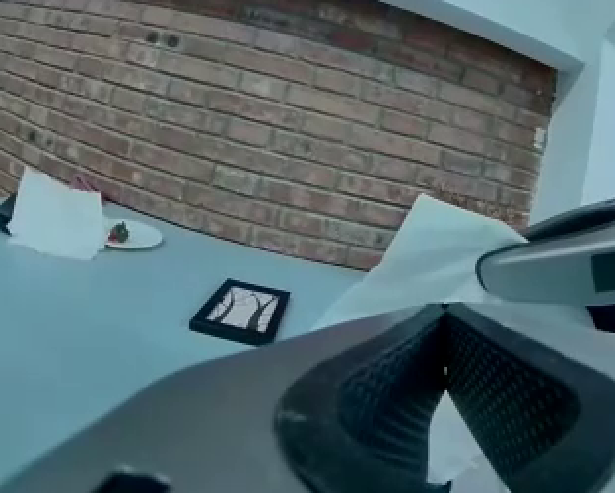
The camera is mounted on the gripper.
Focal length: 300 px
Give me the direct distance from the spot at (361, 182) to the spot at (332, 150). I need it in inches.
=> 4.1
Camera distance of the spot at (349, 300) (inches)?
=> 7.3
How far does the camera sit from the spot at (393, 275) (inches)?
=> 6.7
the depth at the spot at (164, 107) (inches)?
=> 29.5
What distance separates the spot at (361, 182) from the camera (inches)?
=> 28.1
